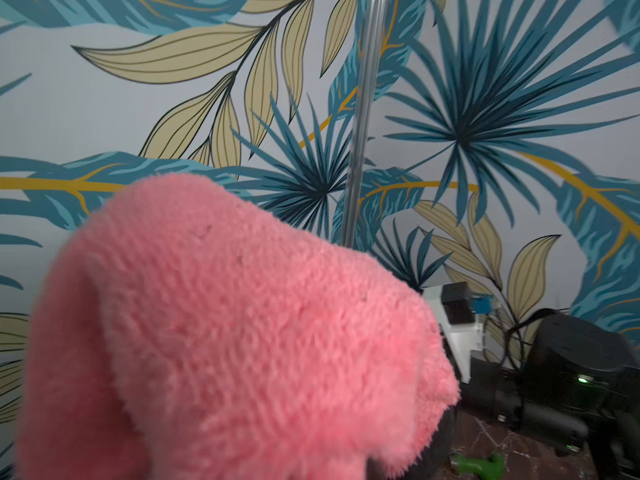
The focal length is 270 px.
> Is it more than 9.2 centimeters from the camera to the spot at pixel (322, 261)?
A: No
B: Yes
A: No
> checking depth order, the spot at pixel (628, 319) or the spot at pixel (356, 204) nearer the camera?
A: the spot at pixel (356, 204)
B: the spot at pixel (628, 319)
B: the spot at pixel (628, 319)
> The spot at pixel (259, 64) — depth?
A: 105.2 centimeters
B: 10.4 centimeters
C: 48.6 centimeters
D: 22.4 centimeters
C: 48.6 centimeters
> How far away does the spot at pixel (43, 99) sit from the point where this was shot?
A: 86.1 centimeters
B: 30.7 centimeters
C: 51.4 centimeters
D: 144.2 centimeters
B: 30.7 centimeters
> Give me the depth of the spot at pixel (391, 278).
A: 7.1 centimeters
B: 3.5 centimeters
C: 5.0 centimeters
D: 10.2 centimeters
A: 7.1 centimeters
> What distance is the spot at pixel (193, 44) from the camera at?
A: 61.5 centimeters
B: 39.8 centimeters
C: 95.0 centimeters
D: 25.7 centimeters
B: 39.8 centimeters
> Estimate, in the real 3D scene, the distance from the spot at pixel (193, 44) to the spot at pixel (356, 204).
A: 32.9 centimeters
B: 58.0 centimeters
B: 58.0 centimeters
